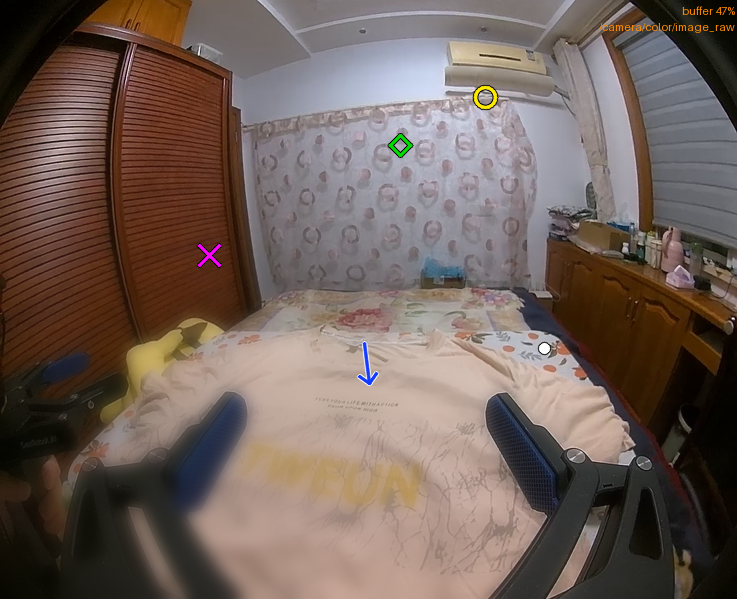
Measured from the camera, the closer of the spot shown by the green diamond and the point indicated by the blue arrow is the point indicated by the blue arrow.
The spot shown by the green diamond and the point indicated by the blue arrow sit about 2.01 metres from each other.
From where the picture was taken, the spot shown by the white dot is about 0.40 metres away.
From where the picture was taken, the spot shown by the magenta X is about 1.16 metres away.
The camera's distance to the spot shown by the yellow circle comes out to 1.56 metres.
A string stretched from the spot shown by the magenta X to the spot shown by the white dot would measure 1.32 metres.
